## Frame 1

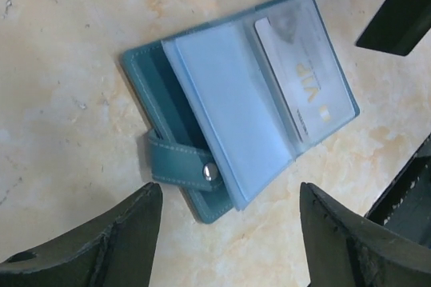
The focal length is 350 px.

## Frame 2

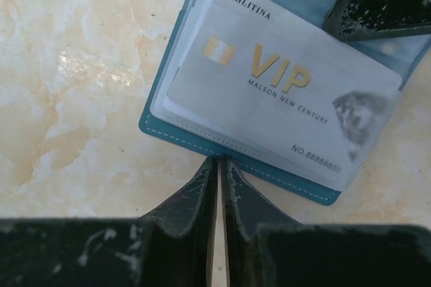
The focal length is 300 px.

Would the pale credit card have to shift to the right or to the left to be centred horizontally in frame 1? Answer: left
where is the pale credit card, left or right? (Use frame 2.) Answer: right
